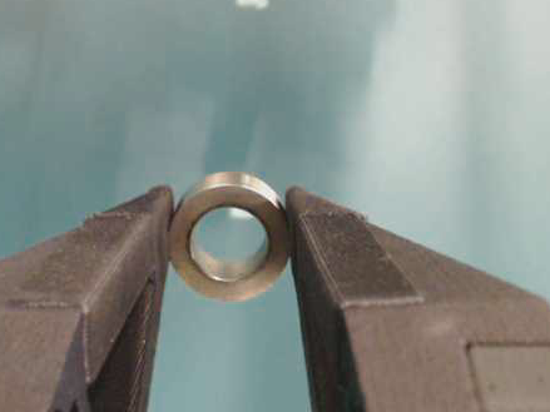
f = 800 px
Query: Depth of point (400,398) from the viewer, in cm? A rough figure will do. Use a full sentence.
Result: In camera coordinates, point (400,398) has a depth of 7 centimetres.
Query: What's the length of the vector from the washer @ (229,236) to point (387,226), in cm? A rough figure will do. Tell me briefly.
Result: Straight-line distance, the washer @ (229,236) to point (387,226): 5 centimetres.
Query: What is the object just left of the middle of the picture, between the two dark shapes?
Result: A metal ring
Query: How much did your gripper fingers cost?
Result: I can't tell their price from a photo.
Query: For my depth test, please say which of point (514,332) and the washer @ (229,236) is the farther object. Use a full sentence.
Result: Comparing the washer @ (229,236) and point (514,332), the more distant object is the washer @ (229,236).
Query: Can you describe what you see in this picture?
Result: Two dark gripper fingers reach in from the left and right with a small metal ring between their tips, in front of a blurry blue-green surface with pale reflections.
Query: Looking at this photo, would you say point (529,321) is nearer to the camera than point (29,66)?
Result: yep
